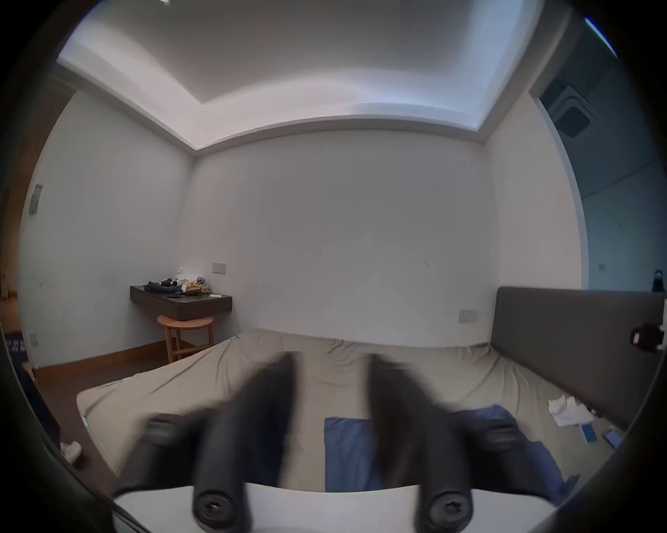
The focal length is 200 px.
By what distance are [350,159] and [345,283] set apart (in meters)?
1.059

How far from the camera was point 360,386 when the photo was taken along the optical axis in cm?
80.3

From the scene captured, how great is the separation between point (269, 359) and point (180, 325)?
65.2 cm

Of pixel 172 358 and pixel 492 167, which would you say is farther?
pixel 492 167

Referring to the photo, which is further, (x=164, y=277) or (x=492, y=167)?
(x=164, y=277)

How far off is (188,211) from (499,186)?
3.148 metres

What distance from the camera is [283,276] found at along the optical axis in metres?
1.570

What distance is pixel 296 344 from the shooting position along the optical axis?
1.302m

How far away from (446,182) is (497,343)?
53.55 inches

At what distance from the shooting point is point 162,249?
5.235 ft

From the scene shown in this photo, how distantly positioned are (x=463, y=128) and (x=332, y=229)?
60.45 inches

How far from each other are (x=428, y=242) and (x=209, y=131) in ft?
8.707

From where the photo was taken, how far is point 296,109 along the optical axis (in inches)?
61.13

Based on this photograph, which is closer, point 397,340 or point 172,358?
point 172,358

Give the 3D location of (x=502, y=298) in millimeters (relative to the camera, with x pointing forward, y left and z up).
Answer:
(1137, -1287, -240)

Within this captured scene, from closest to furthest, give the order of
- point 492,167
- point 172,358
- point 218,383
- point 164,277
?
point 218,383, point 172,358, point 492,167, point 164,277

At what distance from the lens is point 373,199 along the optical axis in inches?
58.54

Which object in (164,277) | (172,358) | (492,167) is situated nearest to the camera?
(172,358)

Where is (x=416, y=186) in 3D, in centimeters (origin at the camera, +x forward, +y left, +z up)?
(143.2, -66.9, 66.1)

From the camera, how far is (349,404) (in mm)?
659

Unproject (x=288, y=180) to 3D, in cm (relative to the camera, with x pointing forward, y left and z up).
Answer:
(162.3, 40.6, 77.0)

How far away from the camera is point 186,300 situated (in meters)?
1.172

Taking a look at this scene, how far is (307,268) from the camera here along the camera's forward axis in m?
1.540
